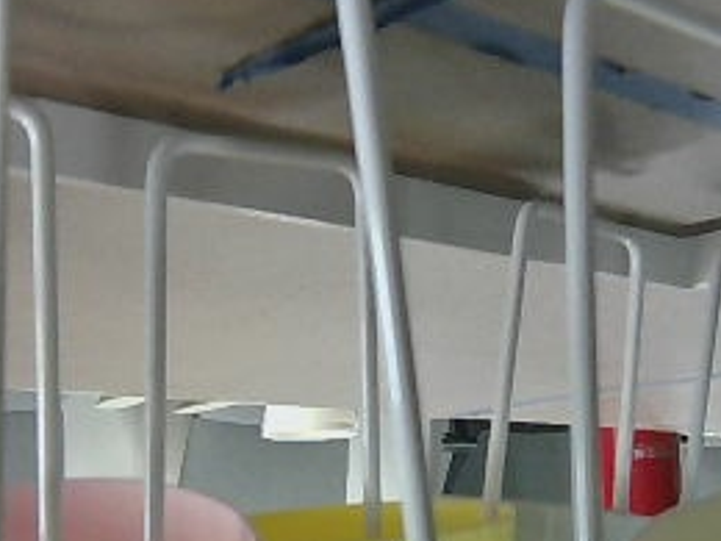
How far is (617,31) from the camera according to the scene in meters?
0.208

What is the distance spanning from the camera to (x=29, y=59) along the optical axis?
214 millimetres

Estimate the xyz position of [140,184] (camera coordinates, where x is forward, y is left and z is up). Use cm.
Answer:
(24.0, 4.0, 1.5)

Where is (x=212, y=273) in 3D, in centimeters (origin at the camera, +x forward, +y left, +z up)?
(36.9, 4.2, -0.1)

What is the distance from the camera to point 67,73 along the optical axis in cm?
22.0

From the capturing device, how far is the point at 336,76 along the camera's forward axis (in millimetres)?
224

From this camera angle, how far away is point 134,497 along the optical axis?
23.9 cm

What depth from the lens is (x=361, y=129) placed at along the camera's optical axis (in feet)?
0.471

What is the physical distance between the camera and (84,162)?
234 mm

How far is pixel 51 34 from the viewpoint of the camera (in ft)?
0.671

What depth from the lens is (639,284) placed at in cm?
31.4
